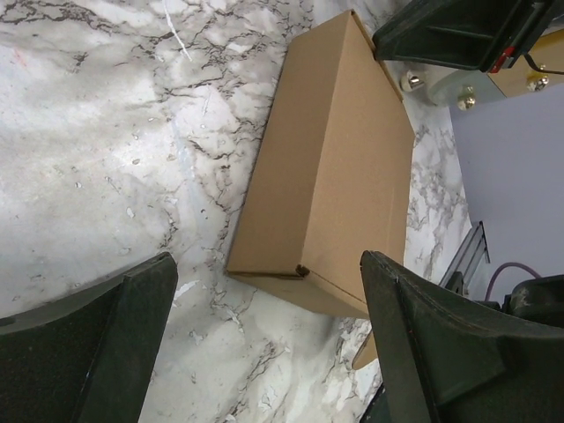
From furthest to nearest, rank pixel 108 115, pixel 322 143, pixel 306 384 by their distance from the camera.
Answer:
pixel 306 384
pixel 322 143
pixel 108 115

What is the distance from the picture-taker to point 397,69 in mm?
436

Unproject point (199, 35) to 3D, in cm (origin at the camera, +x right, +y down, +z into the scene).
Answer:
(-4.9, -10.2, 19.5)

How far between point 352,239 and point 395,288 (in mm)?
91

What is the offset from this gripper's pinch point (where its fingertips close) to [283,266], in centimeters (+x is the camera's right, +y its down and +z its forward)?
(0.6, 0.5, 1.3)

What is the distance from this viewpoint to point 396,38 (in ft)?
0.77

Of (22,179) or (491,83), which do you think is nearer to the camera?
(22,179)

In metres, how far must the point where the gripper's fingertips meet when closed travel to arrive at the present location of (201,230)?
0.05

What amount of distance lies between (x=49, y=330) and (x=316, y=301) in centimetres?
15.3

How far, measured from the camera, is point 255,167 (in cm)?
21.4

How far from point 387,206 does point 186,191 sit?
0.14 meters

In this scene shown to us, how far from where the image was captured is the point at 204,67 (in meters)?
0.20

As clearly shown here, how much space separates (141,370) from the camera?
0.369 ft

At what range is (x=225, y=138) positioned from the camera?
0.662 feet

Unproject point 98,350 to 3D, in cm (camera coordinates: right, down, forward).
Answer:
(-4.7, 3.4, 8.6)

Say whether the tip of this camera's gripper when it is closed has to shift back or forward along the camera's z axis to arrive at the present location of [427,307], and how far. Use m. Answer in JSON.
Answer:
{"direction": "back", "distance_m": 0.063}

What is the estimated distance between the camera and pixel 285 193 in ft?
0.61

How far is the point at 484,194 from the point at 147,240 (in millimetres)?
696

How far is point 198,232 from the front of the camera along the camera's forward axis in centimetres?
18.1

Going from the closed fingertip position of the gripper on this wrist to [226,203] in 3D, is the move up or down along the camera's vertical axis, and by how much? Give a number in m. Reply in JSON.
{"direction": "up", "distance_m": 0.026}

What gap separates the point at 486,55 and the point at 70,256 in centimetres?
28.6

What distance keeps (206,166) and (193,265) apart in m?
0.05

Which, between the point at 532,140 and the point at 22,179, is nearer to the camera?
the point at 22,179

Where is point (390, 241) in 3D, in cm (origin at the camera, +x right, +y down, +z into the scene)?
(7.6, 1.8, 24.8)

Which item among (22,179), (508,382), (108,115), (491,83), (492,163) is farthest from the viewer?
(492,163)

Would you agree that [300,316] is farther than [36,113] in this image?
Yes

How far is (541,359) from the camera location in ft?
0.16
